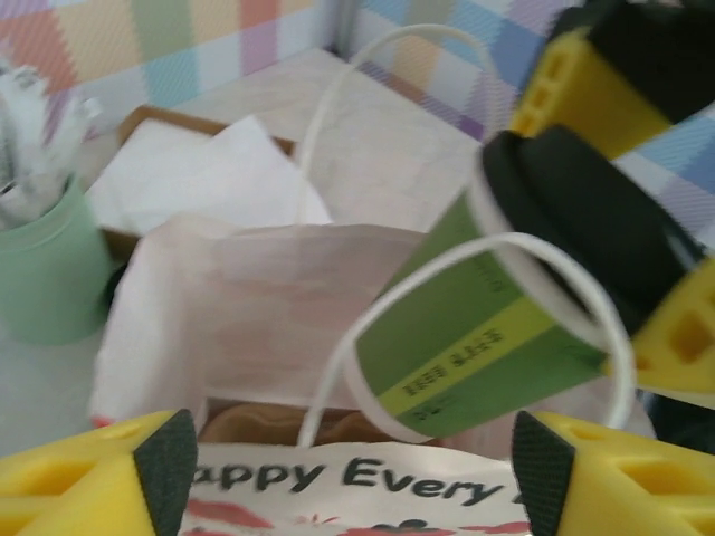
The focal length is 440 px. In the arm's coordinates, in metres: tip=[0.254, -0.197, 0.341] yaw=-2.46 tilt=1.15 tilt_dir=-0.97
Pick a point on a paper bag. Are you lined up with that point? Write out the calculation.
Paper bag: at (223, 300)
Going straight down, the gripper lands at: (305, 532)
Gap right in the image ~ -0.055 m
Gap up in the image ~ 0.122 m
Image right, in the arm's axes = (cos(yaw), sin(yaw)) = (cos(-2.46), sin(-2.46)) = (-0.777, -0.630)
Image up, in the arm's axes = (-sin(yaw), cos(yaw)) = (0.630, -0.777)
Move = gap right * image right + gap up * image up = -0.055 * (-0.777, -0.630) + 0.122 * (0.630, -0.777) = (0.120, -0.060) m
Goal = tip + move = (0.254, -0.197) + (0.120, -0.060) = (0.374, -0.257) m
Length of the move = sqrt(0.120**2 + (-0.060)**2) = 0.134 m
Lined up (within 0.02 m)? 0.134 >= 0.02, so no
